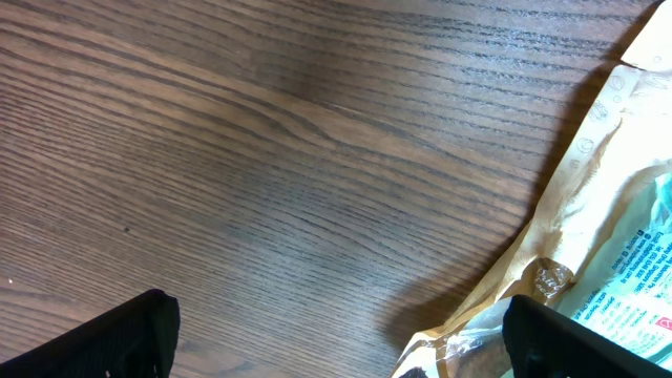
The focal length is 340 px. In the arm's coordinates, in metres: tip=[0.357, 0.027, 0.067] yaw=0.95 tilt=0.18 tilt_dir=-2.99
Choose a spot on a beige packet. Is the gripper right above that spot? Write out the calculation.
Beige packet: pixel (620, 152)
Where the gripper would land: (355, 211)
Offset right in the image ≈ 0.100 m
Offset up in the image ≈ 0.036 m
Image right, in the arm's axes = (cos(yaw), sin(yaw)) = (cos(0.95), sin(0.95)) = (0.582, 0.813)
Image up, in the arm's axes = (-sin(yaw), cos(yaw)) = (-0.813, 0.582)
Move = offset right * image right + offset up * image up = 0.100 * (0.582, 0.813) + 0.036 * (-0.813, 0.582) = (0.029, 0.102) m
Goal = tip + move = (0.357, 0.027) + (0.029, 0.102) = (0.386, 0.129) m
Length of the move = sqrt(0.029^2 + 0.102^2) = 0.106 m
Lined up (within 0.02 m)? 0.106 >= 0.02, so no
